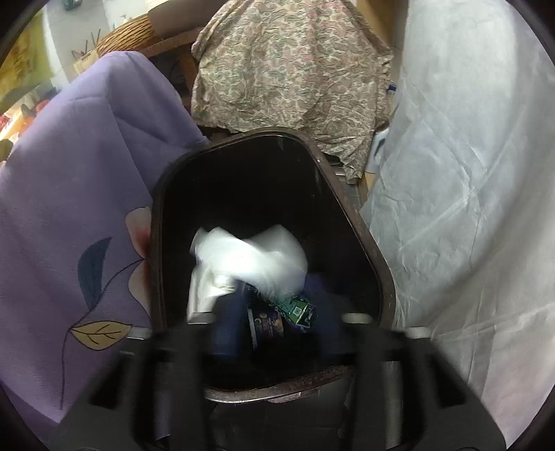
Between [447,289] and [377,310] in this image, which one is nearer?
[377,310]

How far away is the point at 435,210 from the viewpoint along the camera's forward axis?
0.784 feet

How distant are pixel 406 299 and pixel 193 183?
0.40m

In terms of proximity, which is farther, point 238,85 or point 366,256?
point 238,85

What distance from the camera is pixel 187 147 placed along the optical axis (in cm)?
28.2

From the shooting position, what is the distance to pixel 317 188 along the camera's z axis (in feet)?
0.82

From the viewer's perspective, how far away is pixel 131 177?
16.5cm

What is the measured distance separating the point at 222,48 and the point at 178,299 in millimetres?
597

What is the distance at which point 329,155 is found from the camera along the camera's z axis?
2.412 feet

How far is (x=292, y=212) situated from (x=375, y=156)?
510 mm

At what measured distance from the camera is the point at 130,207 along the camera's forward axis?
16.7cm

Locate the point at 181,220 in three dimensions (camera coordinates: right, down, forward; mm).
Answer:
(-132, -4, 272)

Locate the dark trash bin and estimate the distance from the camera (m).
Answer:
(368, 239), 0.174 m

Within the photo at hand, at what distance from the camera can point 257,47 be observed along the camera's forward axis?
0.41 meters

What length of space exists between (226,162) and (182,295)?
0.622 ft

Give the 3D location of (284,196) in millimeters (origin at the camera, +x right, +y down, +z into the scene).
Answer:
(11, -46, 353)

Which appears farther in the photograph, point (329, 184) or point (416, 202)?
point (416, 202)

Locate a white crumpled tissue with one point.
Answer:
[250,257]

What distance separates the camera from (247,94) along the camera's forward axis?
1.764ft
